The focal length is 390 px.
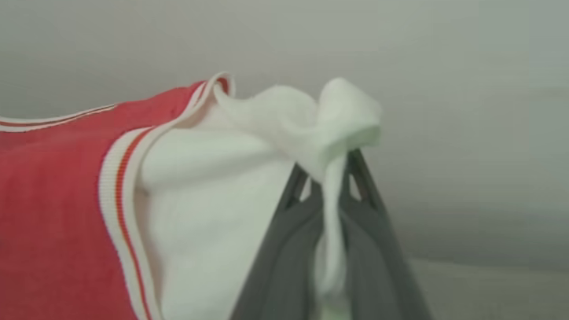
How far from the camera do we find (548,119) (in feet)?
0.989

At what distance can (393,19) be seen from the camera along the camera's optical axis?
267mm

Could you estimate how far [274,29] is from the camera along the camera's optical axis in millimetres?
290

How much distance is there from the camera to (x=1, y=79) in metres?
0.381

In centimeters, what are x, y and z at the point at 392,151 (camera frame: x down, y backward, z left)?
(-0.8, -35.9, -10.3)

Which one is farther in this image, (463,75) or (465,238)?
(465,238)

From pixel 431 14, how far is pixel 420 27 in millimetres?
12

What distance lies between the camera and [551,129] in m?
0.308

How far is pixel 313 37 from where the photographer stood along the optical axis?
28.9cm

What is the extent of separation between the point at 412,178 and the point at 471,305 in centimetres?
15.0

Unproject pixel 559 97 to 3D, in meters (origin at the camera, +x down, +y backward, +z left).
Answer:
(-0.050, -0.284, -0.223)

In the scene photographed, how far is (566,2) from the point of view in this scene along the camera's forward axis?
0.233 meters

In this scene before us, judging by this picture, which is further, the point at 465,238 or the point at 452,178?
the point at 465,238

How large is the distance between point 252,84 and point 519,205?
30.1cm

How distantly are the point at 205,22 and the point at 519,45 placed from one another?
23.9 centimetres

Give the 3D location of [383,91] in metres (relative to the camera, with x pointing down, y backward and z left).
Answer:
(-0.058, -0.312, -0.083)

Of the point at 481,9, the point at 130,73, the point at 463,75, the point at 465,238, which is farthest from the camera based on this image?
the point at 465,238

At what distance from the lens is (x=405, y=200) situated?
40.7cm

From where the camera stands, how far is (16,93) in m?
0.390

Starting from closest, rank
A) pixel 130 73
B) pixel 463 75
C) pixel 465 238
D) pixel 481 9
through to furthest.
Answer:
1. pixel 481 9
2. pixel 463 75
3. pixel 130 73
4. pixel 465 238

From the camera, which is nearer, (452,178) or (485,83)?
(485,83)

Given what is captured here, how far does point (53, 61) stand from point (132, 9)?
10.6cm

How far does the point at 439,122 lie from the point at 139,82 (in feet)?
0.883
